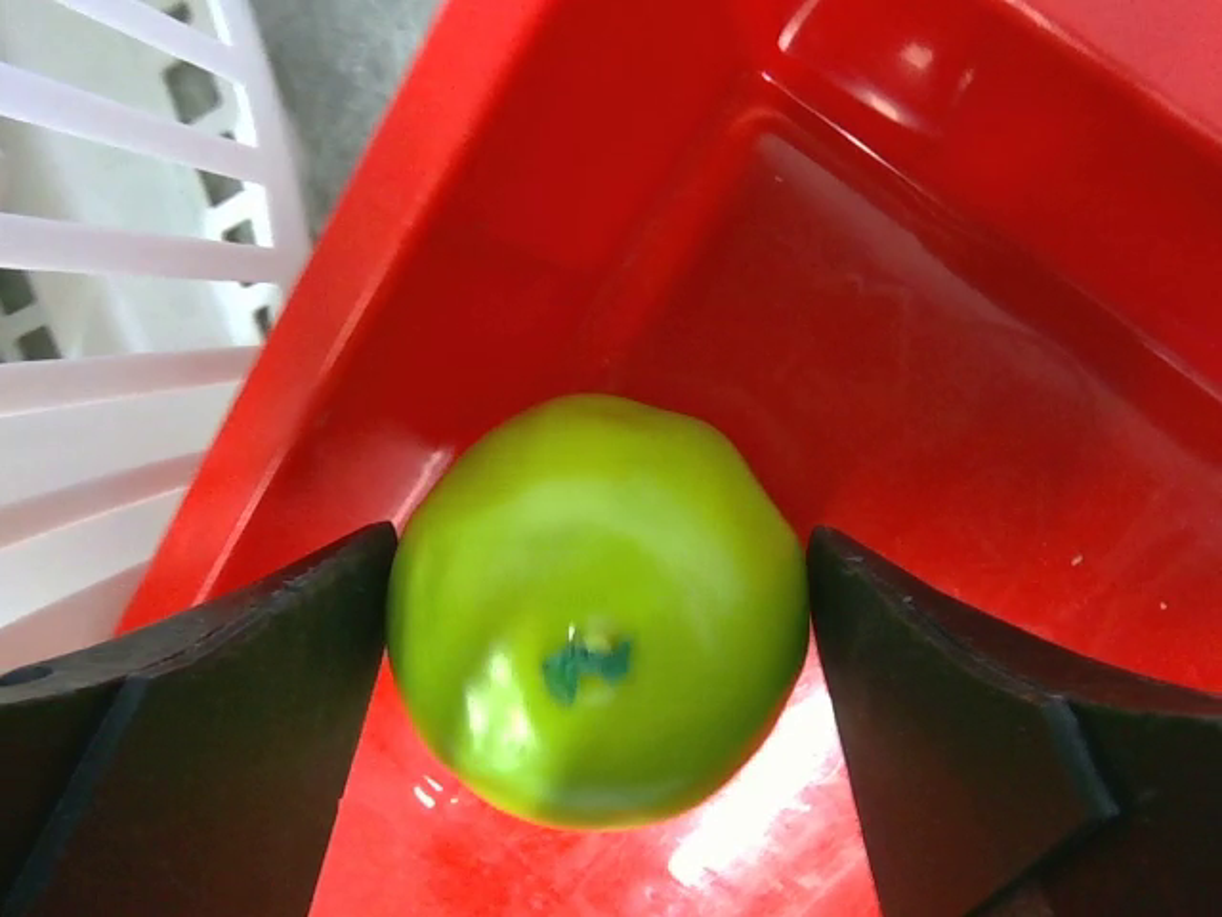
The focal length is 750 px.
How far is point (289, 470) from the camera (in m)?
0.12
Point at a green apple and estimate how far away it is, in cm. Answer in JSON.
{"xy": [596, 602], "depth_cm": 10.9}
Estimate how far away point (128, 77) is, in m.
0.20
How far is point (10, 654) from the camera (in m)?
0.12
